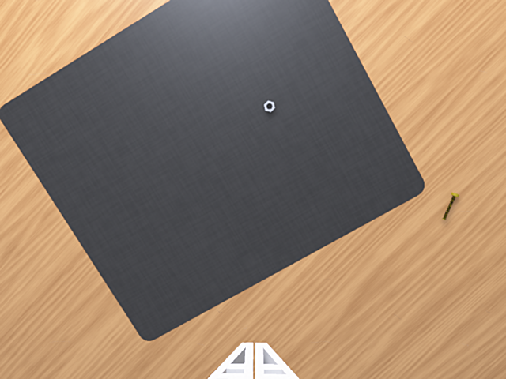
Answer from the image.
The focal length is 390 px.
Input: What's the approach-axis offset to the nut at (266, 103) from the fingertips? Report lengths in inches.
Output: approximately 10.0 inches
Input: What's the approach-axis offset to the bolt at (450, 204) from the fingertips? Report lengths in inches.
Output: approximately 9.9 inches
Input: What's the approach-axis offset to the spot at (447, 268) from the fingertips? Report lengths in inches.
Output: approximately 10.1 inches
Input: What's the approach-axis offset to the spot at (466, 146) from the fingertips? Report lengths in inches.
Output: approximately 10.1 inches
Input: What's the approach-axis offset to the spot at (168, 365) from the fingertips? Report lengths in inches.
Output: approximately 10.3 inches
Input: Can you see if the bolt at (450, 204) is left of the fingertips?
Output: no
